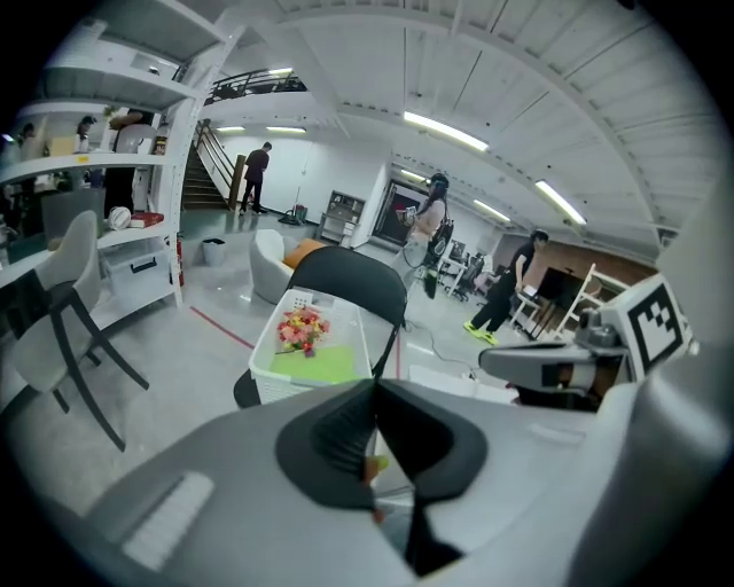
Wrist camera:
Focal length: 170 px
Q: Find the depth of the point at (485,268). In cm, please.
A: The depth is 331 centimetres.
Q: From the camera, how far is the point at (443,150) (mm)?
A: It's roughly 2865 millimetres from the lens.
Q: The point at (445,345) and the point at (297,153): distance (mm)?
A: They're about 5331 millimetres apart.
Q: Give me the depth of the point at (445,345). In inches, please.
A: Maybe 71 inches.
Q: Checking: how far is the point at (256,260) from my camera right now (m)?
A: That's 1.21 metres.
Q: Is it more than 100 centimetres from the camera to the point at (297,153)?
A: Yep.
